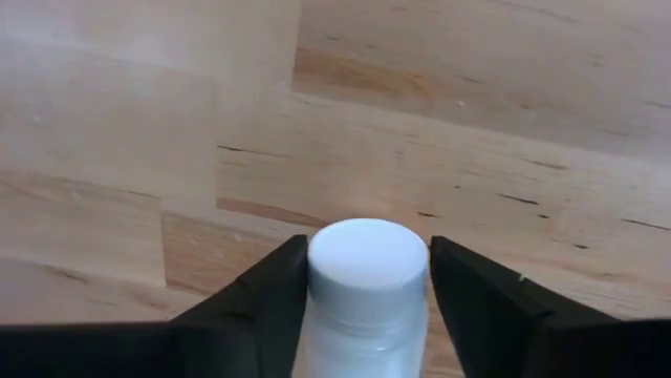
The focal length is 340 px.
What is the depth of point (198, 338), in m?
0.039
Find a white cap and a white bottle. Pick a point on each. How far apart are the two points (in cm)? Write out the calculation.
White cap: pixel (367, 252), depth ≈ 9.8 cm
White bottle: pixel (367, 321), depth ≈ 9.0 cm
Gap across the image ≈ 1.7 cm
Depth gap = 9.8 − 9.0 = 0.8 cm
Distance = √(gap across the image² + depth gap²) = √(1.7² + 0.8²) = 1.9 cm
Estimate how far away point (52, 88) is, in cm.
11.1
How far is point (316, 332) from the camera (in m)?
0.097
